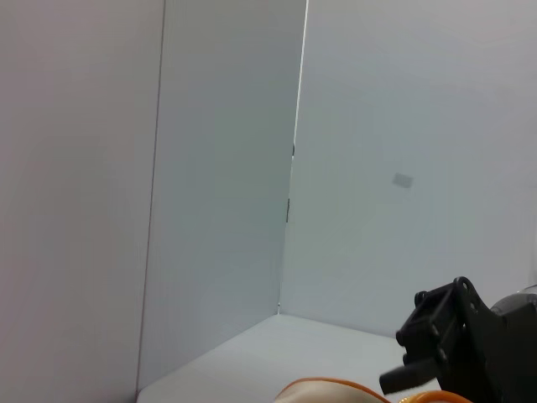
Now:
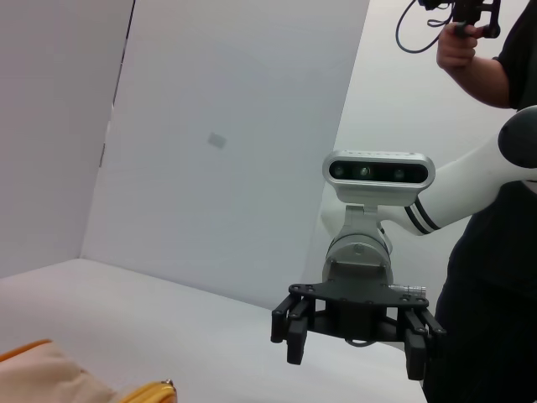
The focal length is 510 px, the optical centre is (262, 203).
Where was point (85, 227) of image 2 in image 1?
[278, 282]
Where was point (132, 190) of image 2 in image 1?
[319, 241]
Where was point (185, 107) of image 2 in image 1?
[364, 150]
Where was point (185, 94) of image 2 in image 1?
[363, 138]
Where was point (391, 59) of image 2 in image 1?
out of view
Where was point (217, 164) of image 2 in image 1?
[406, 205]
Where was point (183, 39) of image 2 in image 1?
[354, 84]
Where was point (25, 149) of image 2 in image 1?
[228, 219]
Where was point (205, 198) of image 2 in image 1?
[396, 242]
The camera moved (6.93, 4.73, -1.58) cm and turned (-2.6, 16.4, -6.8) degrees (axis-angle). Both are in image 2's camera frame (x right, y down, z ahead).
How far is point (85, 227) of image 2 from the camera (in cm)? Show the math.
In image 1: (278, 282)
Lens distortion: small
Without the rotation = (278, 282) rotated by (2.6, -16.4, 6.8) degrees = (121, 253)
Shift in x = 121 - 85 = 36 px
Pixels from centre = 121 - 262 = -141 px
Depth = (focal length · move right - pixels from centre · move ahead) / shift = (510 · 6.93 - (-141) · (-1.58)) / 36 = (3534.3 - 222.78) / 36 = 3311.52 / 36 = 92.0 cm
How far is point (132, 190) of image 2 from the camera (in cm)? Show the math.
In image 1: (319, 241)
Lens distortion: small
Without the rotation = (319, 241) rotated by (2.6, -16.4, 6.8) degrees = (169, 216)
Shift in x = 169 - 132 = 37 px
Pixels from centre = 169 - 262 = -93 px
Depth = (focal length · move right - pixels from centre · move ahead) / shift = (510 · 6.93 - (-93) · (-1.58)) / 37 = (3534.3 - 146.94) / 37 = 3387.36 / 37 = 91.6 cm
